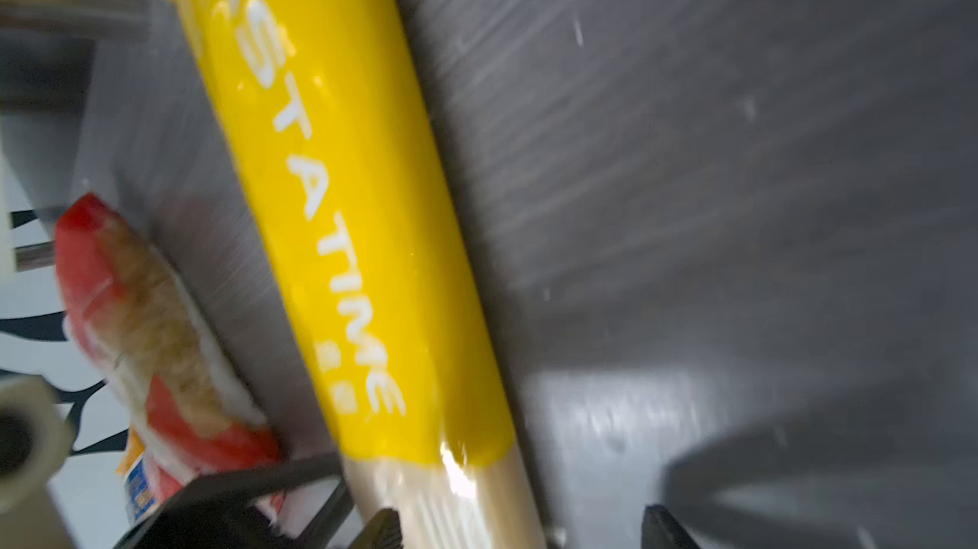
what in-plane offset gets the end effector aligned with the long yellow packet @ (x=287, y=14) in the wrist cam view
A: left 4.9 centimetres, up 10.1 centimetres
B: right 4.9 centimetres, down 10.1 centimetres
C: left 4.9 centimetres, down 10.1 centimetres
D: right 4.9 centimetres, up 10.1 centimetres
-> A
How far must I push the gripper forward so the fingertips line up with the long yellow packet?
A: 5.9 centimetres
B: 4.1 centimetres
-> B
